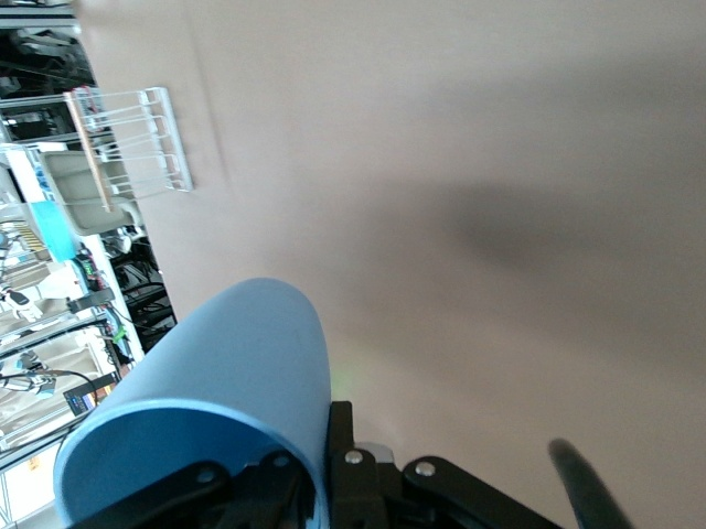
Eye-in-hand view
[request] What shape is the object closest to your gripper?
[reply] It is a hollow, roughly cylindrical shape with a round opening.
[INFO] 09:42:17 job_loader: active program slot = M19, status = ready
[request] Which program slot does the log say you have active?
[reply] The active program slot is M19.
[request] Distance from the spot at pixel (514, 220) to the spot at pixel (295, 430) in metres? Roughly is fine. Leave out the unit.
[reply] 0.37
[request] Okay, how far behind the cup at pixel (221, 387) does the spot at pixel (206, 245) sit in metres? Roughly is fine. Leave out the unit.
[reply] 0.95
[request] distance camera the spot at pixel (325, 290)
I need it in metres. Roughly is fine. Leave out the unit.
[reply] 0.72
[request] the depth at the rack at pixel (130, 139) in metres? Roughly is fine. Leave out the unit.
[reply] 1.17
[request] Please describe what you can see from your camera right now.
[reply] A smooth, plain beige surface fills most of the view, with soft dark shadows on it, and parts of a black gripper show at the bottom beside a blue cup. On the left are a white wire rack, a grey tray-like basin and a cluttered background with cables and metal frames.
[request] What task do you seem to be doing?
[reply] I seem to be handling a cup with my gripper.
